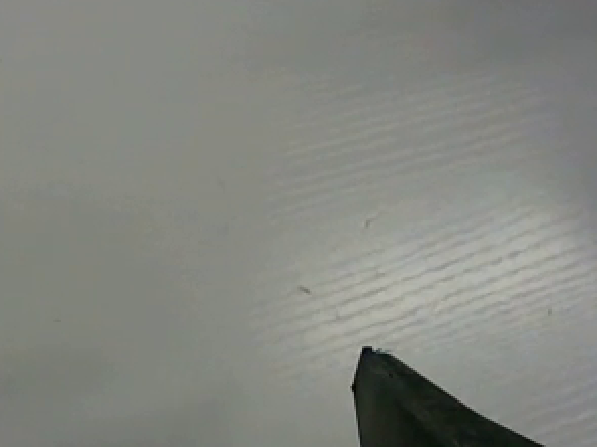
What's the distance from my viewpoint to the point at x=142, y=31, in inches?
11.5 inches

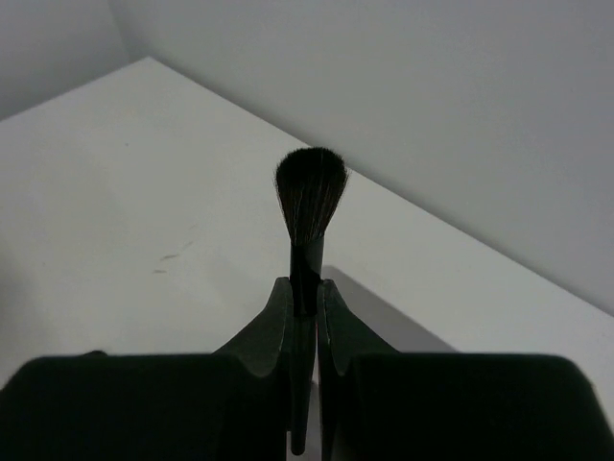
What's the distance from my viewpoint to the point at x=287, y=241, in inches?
14.8 inches

